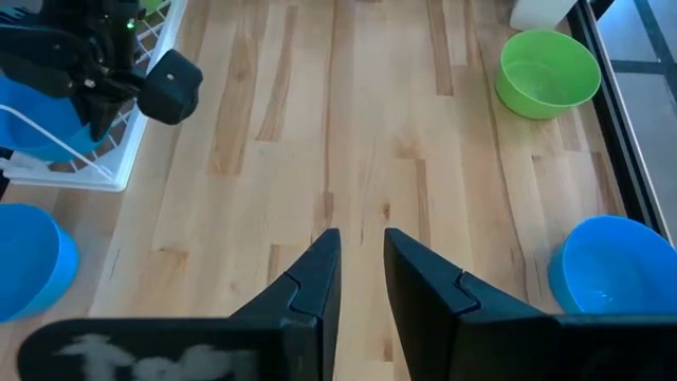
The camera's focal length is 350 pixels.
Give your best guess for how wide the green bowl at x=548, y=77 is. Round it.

roughly 12 cm

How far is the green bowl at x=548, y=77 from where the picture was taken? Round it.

roughly 46 cm

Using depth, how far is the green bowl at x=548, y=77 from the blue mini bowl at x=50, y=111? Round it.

roughly 61 cm

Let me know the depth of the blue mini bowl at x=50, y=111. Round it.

roughly 38 cm

